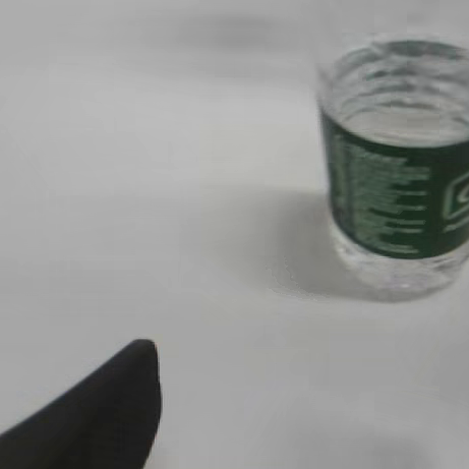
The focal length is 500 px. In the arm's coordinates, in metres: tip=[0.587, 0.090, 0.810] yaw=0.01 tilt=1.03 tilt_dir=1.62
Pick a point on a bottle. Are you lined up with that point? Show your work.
Bottle: at (416, 73)
Where the gripper would land if lowered vertically: (329, 447)
Offset right in the picture ≈ 0.027 m
Offset up in the picture ≈ 0.070 m
Picture right, in the arm's axes = (cos(yaw), sin(yaw)) = (cos(0.01), sin(0.01)) = (1.000, 0.010)
Picture up, in the arm's axes = (-sin(yaw), cos(yaw)) = (-0.010, 1.000)
Move = offset right × picture right + offset up × picture up = 0.027 × (1.000, 0.010) + 0.070 × (-0.010, 1.000) = (0.026, 0.070) m
New position = tip + move = (0.587, 0.090) + (0.026, 0.070) = (0.613, 0.160) m
Distance to move = √(0.026² + 0.070²) = 0.075 m
Lined up (within 0.02 m)? 0.075 ≥ 0.02, so no
